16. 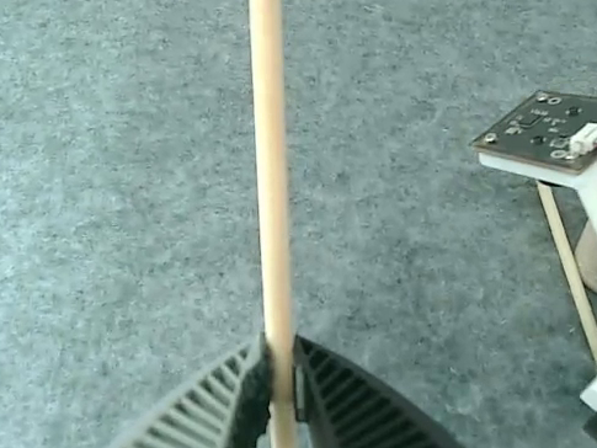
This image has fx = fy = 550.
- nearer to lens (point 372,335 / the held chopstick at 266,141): The held chopstick at 266,141.
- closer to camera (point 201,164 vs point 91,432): Point 91,432.
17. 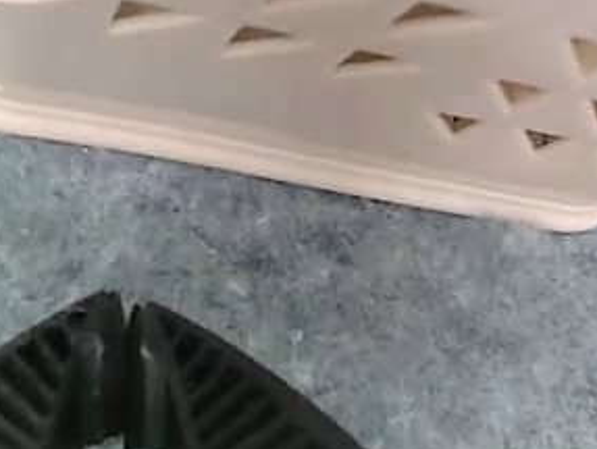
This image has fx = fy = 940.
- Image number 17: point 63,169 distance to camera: 15.5 centimeters.
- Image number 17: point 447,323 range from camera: 17.6 centimeters.
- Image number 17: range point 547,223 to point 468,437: 4.3 centimeters.
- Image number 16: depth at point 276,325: 12.4 centimeters.
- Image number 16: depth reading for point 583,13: 35.0 centimeters.
